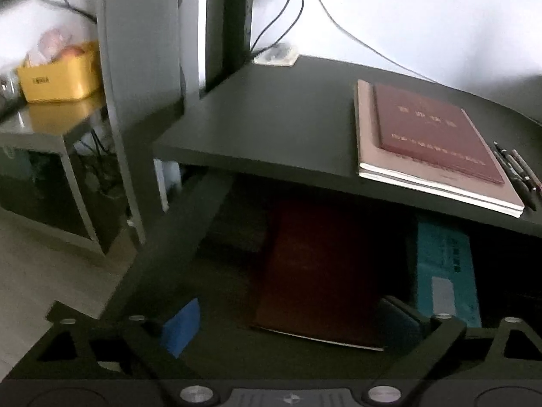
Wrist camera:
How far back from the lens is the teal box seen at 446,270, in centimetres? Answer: Roughly 36.7 centimetres
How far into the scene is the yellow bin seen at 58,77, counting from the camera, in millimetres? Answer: Roughly 571 millimetres
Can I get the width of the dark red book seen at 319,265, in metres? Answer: Roughly 0.146 metres
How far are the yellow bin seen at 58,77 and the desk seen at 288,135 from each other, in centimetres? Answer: Roughly 66.8 centimetres
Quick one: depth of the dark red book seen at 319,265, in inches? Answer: Roughly 15.7 inches
